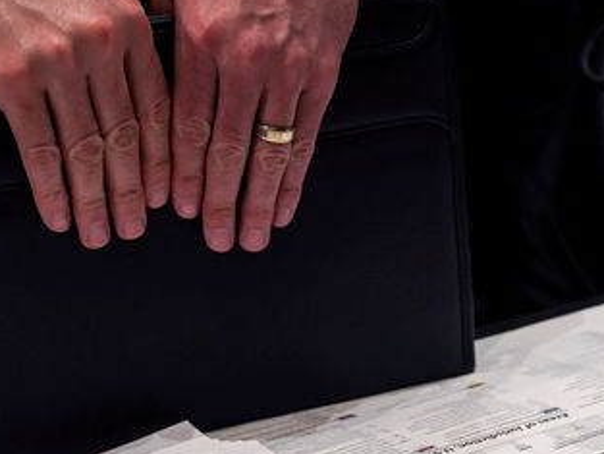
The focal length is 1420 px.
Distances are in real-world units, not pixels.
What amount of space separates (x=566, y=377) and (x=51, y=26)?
0.43 meters

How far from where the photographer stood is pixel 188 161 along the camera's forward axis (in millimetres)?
928

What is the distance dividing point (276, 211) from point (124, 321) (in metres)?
0.13

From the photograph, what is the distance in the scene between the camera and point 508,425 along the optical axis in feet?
3.07

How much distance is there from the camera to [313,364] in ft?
3.31

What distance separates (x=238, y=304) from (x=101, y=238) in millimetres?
112

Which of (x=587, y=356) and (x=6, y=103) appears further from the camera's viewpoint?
(x=587, y=356)

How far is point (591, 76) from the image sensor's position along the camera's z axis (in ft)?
4.72

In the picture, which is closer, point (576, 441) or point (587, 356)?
point (576, 441)

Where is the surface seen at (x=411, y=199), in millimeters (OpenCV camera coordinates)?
(78, -19, 1014)

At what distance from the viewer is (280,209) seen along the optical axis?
965 mm

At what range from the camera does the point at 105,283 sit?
93 centimetres

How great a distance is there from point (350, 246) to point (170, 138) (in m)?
0.16

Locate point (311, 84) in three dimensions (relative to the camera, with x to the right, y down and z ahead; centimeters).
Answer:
(1, -9, 94)

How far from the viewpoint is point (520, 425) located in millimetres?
934

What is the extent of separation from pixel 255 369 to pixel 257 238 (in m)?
0.10

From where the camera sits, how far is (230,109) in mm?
920

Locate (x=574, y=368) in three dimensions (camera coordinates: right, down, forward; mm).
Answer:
(201, 104, 1038)

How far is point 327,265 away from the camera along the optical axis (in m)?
1.00

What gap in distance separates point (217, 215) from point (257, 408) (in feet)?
0.49
